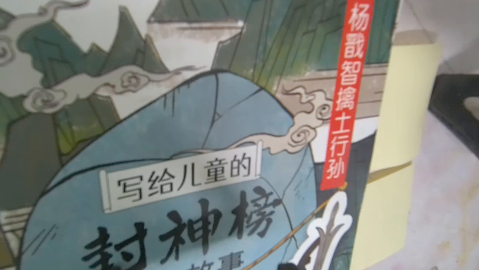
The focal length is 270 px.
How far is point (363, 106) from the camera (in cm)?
11.0
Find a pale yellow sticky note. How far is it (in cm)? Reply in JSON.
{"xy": [380, 237], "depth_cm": 14.2}
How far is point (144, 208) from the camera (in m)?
0.086
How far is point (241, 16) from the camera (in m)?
0.083
